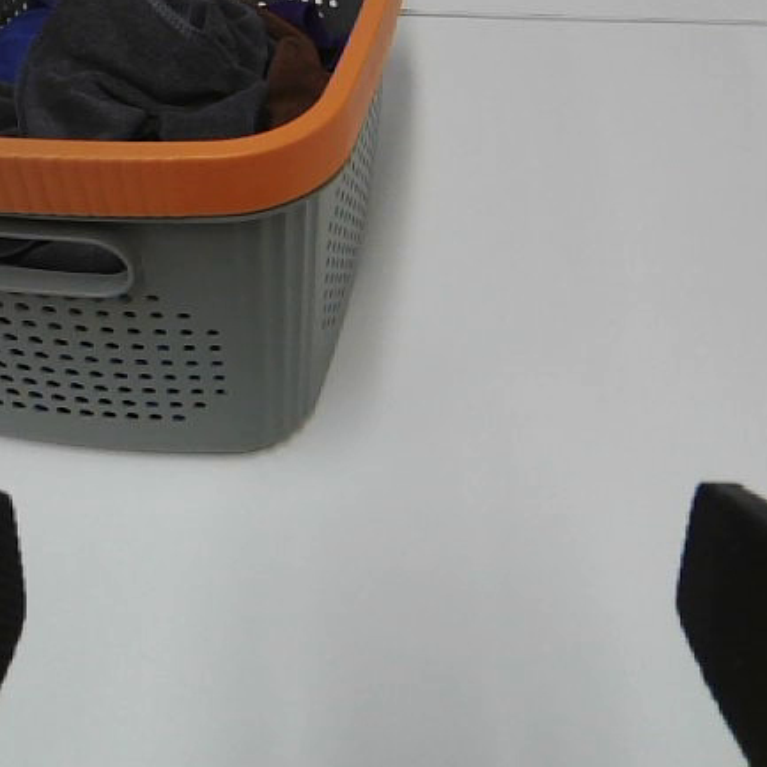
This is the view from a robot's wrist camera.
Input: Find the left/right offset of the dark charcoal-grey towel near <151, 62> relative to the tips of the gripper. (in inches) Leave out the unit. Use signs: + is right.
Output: -3.7
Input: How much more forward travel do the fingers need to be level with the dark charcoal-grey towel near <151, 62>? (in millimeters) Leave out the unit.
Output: 359
